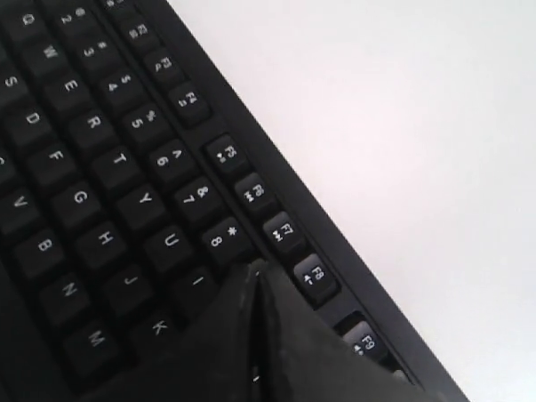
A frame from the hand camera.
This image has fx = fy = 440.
in-plane offset from the tool axis to the keyboard at (74, 161):
Left by 68 millimeters and up by 28 millimeters.
the keyboard at (74, 161) forward offset from fingertips along the gripper's axis:
62 millimeters.
